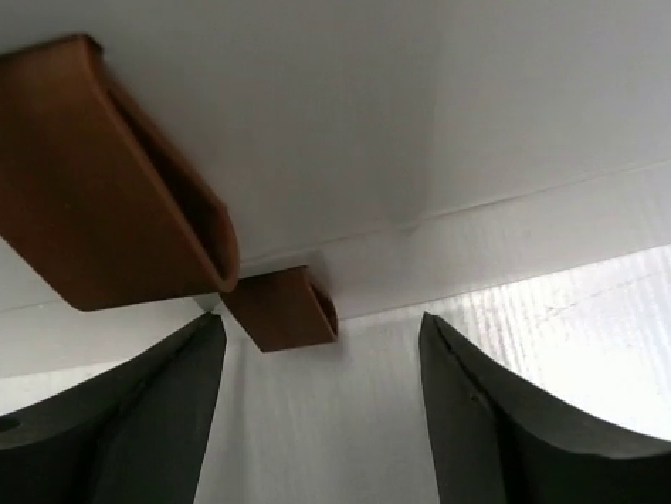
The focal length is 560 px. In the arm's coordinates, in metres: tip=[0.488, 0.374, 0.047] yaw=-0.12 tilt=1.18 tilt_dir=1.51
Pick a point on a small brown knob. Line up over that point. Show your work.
Small brown knob: at (283, 308)
Where the gripper would land: (320, 328)
Gap right in the image ≈ -0.006 m
Gap up in the image ≈ 0.001 m
Image right, in the arm's axes = (cos(yaw), sin(yaw)) = (cos(-0.12), sin(-0.12)) = (0.993, -0.120)
Image up, in the arm's axes = (-sin(yaw), cos(yaw)) = (0.120, 0.993)
Move = gap right × image right + gap up × image up = -0.006 × (0.993, -0.120) + 0.001 × (0.120, 0.993) = (-0.006, 0.002) m
New position = tip + move = (0.488, 0.374) + (-0.006, 0.002) = (0.482, 0.376) m
Length of the move = √((-0.006)² + 0.002²) = 0.006 m
Lined up before moving (within 0.02 m)? 0.006 < 0.02, so yes
